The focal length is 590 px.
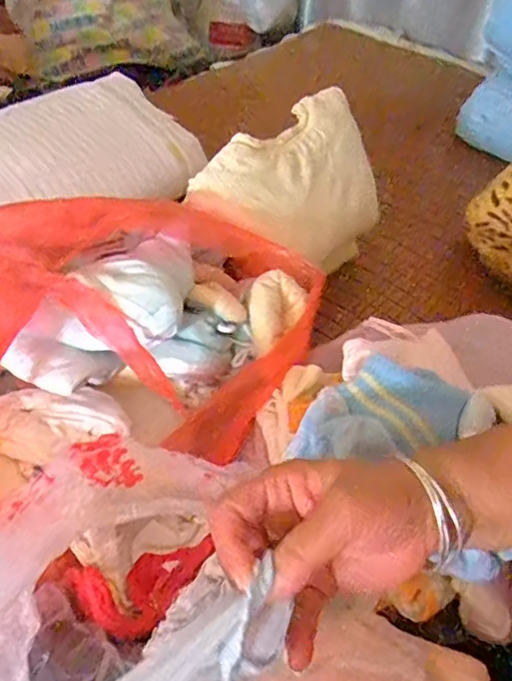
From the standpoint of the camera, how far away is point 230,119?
1690 millimetres

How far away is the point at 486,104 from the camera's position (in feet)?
4.10

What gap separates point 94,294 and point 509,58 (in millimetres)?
1003

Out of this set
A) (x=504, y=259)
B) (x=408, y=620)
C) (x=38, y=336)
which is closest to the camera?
(x=408, y=620)

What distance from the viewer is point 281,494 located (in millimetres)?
312

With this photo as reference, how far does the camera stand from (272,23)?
75.46 inches

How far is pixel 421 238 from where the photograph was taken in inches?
35.38

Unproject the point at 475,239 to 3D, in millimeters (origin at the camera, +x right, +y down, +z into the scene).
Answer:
(319, -147, 852)

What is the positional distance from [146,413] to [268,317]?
16.1cm

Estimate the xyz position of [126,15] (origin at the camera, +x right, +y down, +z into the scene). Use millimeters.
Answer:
(-330, -827, 1484)

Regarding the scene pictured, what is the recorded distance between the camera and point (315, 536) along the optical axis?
0.29 meters

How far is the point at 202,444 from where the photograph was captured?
51.8cm

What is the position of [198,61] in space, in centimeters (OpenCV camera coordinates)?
(-16.1, -77.7, 162.6)

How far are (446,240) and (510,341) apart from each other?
0.965 ft

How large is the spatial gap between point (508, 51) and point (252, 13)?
40.96 inches

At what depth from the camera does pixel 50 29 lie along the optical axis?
139.9 centimetres

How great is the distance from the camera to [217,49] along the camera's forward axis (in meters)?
1.92

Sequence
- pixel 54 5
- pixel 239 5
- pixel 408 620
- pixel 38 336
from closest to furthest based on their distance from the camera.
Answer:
pixel 408 620 → pixel 38 336 → pixel 54 5 → pixel 239 5

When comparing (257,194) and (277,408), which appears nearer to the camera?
(277,408)

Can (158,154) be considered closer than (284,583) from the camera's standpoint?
No

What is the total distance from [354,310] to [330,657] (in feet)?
1.79

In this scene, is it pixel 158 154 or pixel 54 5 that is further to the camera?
pixel 54 5

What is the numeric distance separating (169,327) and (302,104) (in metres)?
0.41
